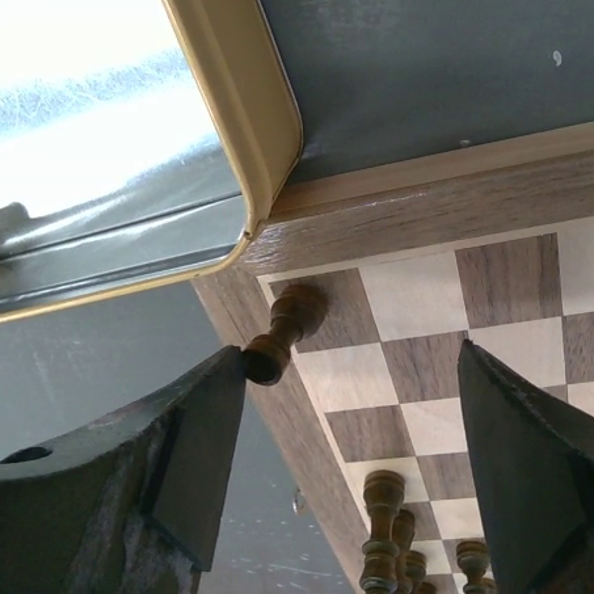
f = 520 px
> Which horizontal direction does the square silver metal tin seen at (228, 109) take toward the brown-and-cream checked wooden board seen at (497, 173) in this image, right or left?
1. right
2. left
1.
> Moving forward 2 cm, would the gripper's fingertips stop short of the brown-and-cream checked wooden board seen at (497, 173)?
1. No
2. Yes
2.
